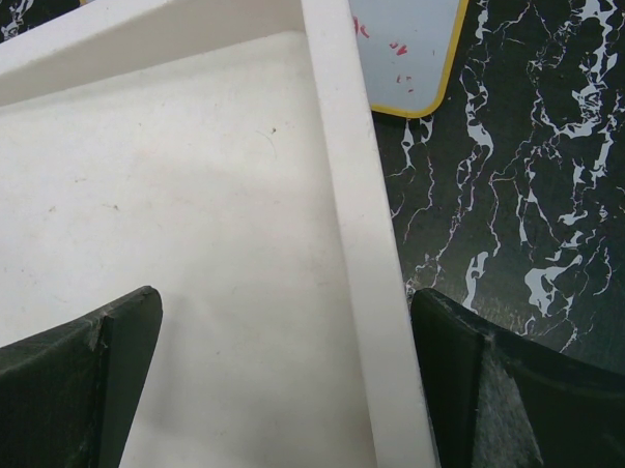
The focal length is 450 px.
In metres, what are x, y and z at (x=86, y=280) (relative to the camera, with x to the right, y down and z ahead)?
(-0.088, 0.018, 0.173)

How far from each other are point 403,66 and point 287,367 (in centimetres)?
28.7

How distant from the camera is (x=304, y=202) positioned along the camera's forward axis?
155 millimetres

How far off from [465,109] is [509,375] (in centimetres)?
37.1

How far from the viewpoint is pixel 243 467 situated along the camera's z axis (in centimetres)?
15.0

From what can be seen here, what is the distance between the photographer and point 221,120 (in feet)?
0.551

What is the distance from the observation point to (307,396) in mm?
148

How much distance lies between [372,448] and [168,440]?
0.072 meters

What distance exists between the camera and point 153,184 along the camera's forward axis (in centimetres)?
17.1

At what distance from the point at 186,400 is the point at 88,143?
0.110 m

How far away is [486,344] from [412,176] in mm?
325

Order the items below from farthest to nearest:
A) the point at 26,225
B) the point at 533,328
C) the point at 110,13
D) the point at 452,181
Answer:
the point at 452,181 > the point at 533,328 > the point at 26,225 > the point at 110,13

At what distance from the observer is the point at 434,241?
0.390 metres

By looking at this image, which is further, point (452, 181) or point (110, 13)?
point (452, 181)

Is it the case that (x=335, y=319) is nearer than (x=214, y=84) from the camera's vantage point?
Yes

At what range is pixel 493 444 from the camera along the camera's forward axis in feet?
0.271

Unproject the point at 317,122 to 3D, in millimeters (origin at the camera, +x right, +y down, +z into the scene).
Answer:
(2, -39, 158)

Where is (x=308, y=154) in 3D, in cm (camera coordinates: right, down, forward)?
(-0.1, -2.8, 15.7)

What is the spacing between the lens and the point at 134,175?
17.4 cm

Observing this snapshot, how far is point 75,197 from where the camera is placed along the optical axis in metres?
0.180

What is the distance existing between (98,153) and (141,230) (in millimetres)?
39

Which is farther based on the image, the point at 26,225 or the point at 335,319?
the point at 26,225

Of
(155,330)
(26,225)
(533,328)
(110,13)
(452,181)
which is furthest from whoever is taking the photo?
(452,181)
